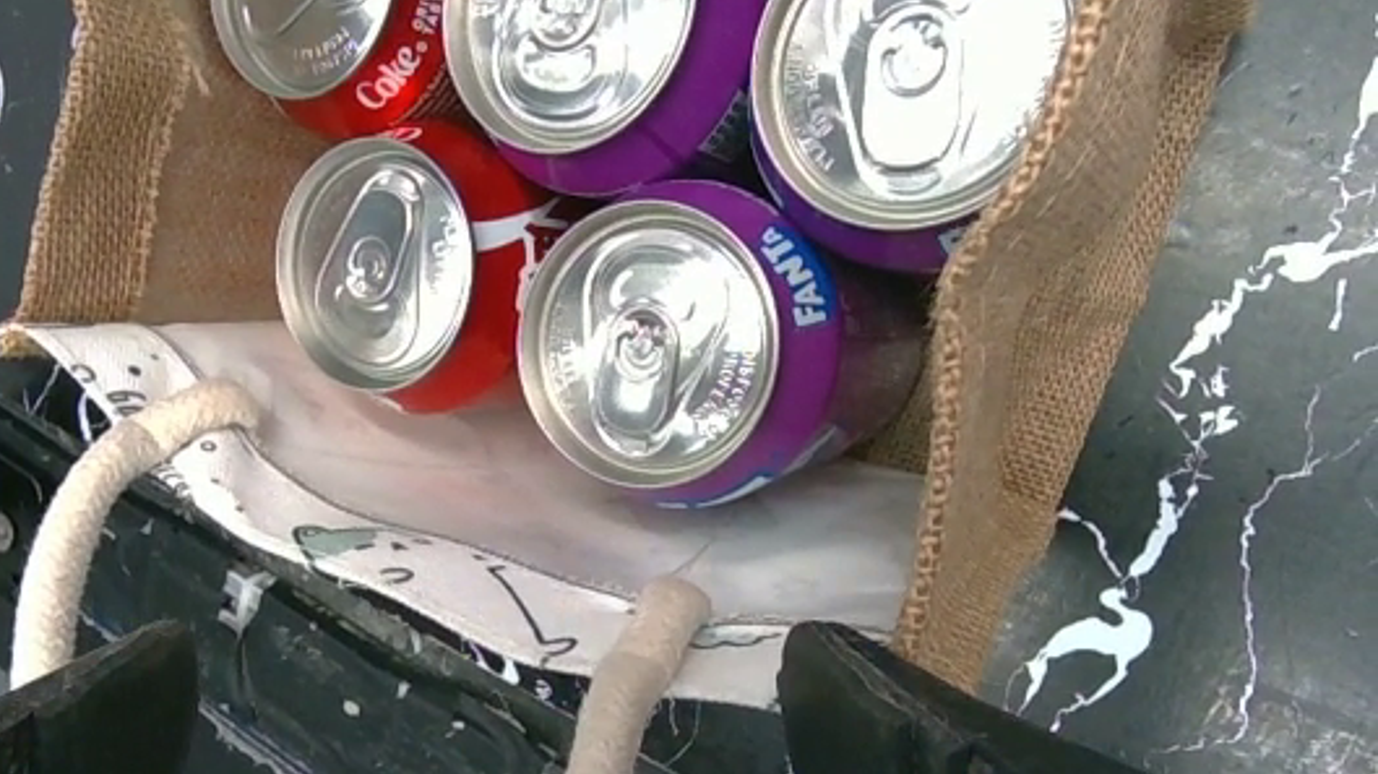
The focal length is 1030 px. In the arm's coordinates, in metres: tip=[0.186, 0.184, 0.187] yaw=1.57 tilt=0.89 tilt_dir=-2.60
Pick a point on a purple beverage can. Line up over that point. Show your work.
Purple beverage can: at (704, 358)
Where the gripper would land: (701, 554)
Gap right in the picture: about 0.008 m
Gap up in the picture: about 0.041 m
Picture right, in the arm's axes = (cos(yaw), sin(yaw)) = (cos(1.57), sin(1.57)) = (0.001, 1.000)
Picture up, in the arm's axes = (-sin(yaw), cos(yaw)) = (-1.000, 0.001)
Move = gap right * picture right + gap up * picture up = 0.008 * (0.001, 1.000) + 0.041 * (-1.000, 0.001) = (-0.041, 0.008) m
Target = tip + move = (0.186, 0.184) + (-0.041, 0.008) = (0.145, 0.192) m
Length of the move = sqrt((-0.041)^2 + 0.008^2) = 0.042 m
Already lined up (within 0.02 m)? 0.042 >= 0.02, so no
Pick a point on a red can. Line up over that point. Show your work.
Red can: at (415, 238)
Where the gripper would land: (701, 554)
Gap right in the picture: about -0.056 m
Gap up in the picture: about 0.066 m
Picture right, in the arm's axes = (cos(yaw), sin(yaw)) = (cos(1.57), sin(1.57)) = (0.001, 1.000)
Picture up, in the arm's axes = (-sin(yaw), cos(yaw)) = (-1.000, 0.001)
Move = gap right * picture right + gap up * picture up = -0.056 * (0.001, 1.000) + 0.066 * (-1.000, 0.001) = (-0.066, -0.056) m
Target = tip + move = (0.186, 0.184) + (-0.066, -0.056) = (0.120, 0.128) m
Length of the move = sqrt((-0.066)^2 + (-0.056)^2) = 0.087 m
Already lined up (within 0.02 m)? 0.087 >= 0.02, so no
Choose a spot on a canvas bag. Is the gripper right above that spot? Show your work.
Canvas bag: at (175, 162)
Where the gripper would land: (701, 554)
Gap right in the picture: about -0.115 m
Gap up in the picture: about 0.084 m
Picture right, in the arm's axes = (cos(yaw), sin(yaw)) = (cos(1.57), sin(1.57)) = (0.001, 1.000)
Picture up, in the arm's axes = (-sin(yaw), cos(yaw)) = (-1.000, 0.001)
Move = gap right * picture right + gap up * picture up = -0.115 * (0.001, 1.000) + 0.084 * (-1.000, 0.001) = (-0.084, -0.115) m
Target = tip + move = (0.186, 0.184) + (-0.084, -0.115) = (0.102, 0.069) m
Length of the move = sqrt((-0.084)^2 + (-0.115)^2) = 0.142 m
Lined up (within 0.02 m)? 0.142 >= 0.02, so no
